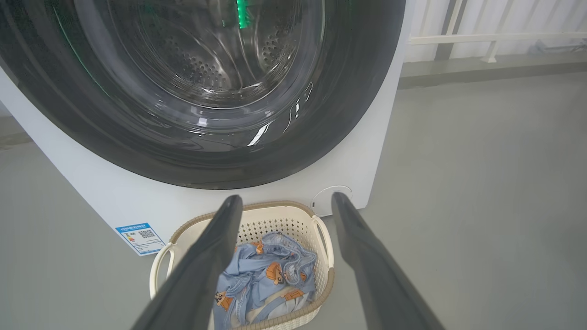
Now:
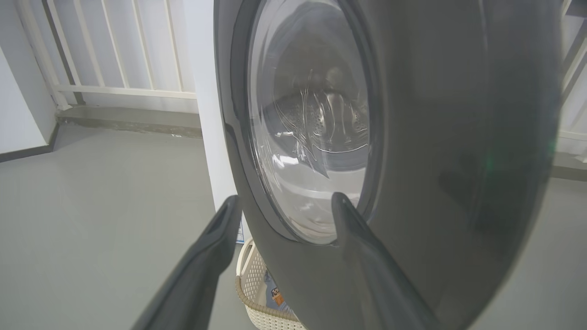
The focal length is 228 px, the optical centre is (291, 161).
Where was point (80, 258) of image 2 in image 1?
out of view
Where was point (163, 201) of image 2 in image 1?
[55, 230]
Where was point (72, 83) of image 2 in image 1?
out of view
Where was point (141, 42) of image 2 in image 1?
out of view
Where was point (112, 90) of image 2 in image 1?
out of view
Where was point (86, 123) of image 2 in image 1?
out of view
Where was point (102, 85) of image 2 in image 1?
out of view
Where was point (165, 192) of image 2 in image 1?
[55, 217]
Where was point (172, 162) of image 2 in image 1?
[57, 175]
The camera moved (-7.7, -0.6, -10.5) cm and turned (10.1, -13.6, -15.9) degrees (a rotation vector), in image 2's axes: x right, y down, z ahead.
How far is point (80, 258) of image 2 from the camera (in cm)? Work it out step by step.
In image 1: out of view, so can't triangulate
Estimated depth ≈ 60.0 cm
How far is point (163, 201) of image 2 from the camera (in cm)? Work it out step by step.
In image 1: (55, 230)
Lens distortion: too large to triangulate
Estimated depth ≈ 80.9 cm
